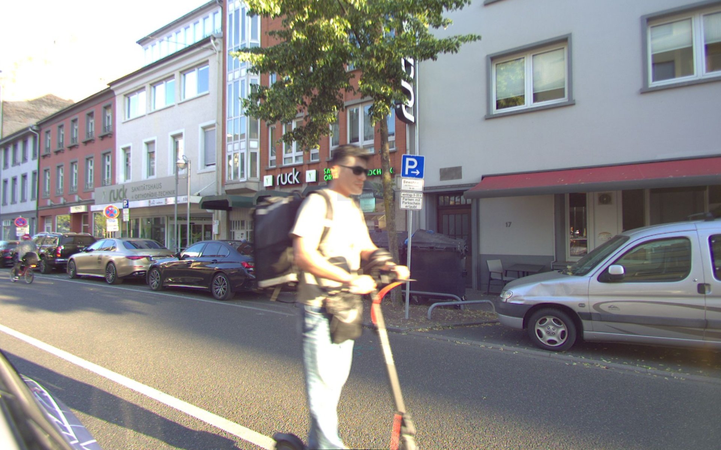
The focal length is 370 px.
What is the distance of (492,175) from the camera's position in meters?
9.76

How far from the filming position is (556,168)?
8.91 m

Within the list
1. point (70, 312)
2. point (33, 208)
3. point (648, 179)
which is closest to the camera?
point (648, 179)

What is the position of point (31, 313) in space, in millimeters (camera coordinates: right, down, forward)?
(-6091, 1645, 7063)

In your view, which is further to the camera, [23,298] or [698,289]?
[23,298]

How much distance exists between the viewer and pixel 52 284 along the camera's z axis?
12.2 meters

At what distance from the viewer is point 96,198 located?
784 inches

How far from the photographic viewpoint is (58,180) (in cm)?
2629

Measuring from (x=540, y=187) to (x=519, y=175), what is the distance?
1888 millimetres

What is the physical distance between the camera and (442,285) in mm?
7817

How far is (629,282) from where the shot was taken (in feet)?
15.0

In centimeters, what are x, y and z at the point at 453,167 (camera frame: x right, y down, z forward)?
(278, -155, 1056)

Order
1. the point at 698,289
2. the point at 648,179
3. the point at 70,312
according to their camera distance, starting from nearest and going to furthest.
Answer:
1. the point at 698,289
2. the point at 648,179
3. the point at 70,312

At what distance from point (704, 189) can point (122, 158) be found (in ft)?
80.5

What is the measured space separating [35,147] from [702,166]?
38478 millimetres

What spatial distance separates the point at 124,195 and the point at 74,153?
995 centimetres

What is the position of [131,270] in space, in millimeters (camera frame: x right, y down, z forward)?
(-6835, 1412, 11491)

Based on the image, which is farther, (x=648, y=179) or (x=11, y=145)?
(x=11, y=145)

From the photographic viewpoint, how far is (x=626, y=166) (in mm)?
8079

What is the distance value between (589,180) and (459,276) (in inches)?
120

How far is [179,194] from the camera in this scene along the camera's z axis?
15.8m

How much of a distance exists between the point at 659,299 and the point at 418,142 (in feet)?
25.0

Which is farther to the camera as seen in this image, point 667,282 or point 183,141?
point 183,141
